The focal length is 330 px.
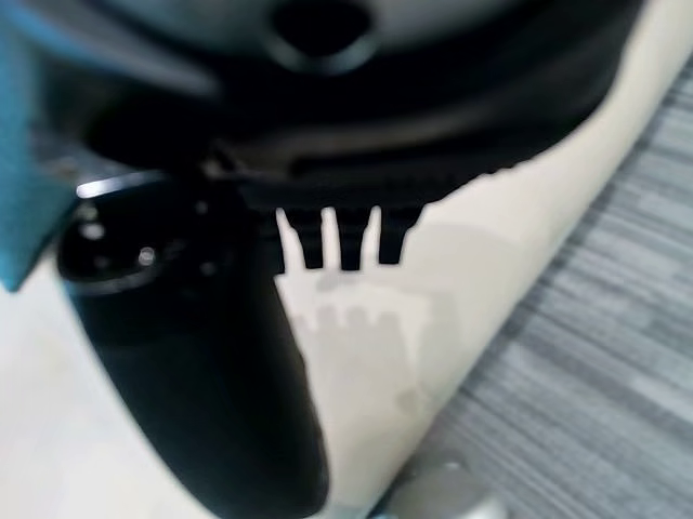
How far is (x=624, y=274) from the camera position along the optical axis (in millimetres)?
562

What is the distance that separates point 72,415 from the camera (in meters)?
0.315

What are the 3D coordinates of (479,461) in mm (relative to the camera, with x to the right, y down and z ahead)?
(214, 309, 527)

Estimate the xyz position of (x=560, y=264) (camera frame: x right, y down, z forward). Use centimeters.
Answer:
(39.5, -1.1, 60.4)

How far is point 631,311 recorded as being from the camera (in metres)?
0.537

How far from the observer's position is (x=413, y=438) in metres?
0.271

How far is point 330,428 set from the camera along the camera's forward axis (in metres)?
0.245

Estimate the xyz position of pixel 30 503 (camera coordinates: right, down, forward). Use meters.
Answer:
(-0.294, 0.217, 0.293)

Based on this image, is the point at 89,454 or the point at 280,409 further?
the point at 89,454

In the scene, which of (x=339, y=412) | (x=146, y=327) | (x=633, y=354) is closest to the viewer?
(x=146, y=327)

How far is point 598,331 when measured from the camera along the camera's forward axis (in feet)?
1.786

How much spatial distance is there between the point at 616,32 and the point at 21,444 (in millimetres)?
515

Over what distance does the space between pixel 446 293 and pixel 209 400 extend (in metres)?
0.213

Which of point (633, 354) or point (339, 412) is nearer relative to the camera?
point (339, 412)

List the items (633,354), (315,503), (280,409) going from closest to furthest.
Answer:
(280,409) → (315,503) → (633,354)

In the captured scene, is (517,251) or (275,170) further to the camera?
(517,251)

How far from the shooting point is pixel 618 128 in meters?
0.316

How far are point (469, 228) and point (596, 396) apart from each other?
448 mm

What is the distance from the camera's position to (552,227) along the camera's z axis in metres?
0.303

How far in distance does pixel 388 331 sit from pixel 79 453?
0.306 m

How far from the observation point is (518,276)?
0.293m

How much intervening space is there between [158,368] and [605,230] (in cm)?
74.5

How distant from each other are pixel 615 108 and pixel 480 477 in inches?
20.77
